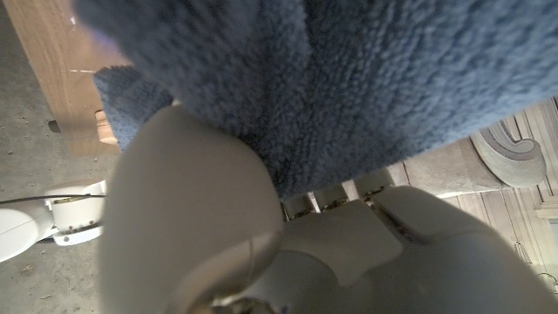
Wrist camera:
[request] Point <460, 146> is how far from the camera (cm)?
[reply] 51.6
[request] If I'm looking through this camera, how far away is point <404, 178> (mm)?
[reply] 600
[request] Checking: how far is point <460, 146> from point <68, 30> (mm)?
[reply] 753
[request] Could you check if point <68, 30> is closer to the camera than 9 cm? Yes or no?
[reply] no
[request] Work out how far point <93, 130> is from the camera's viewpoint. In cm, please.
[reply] 38.2
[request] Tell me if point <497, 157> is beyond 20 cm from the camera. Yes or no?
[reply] yes
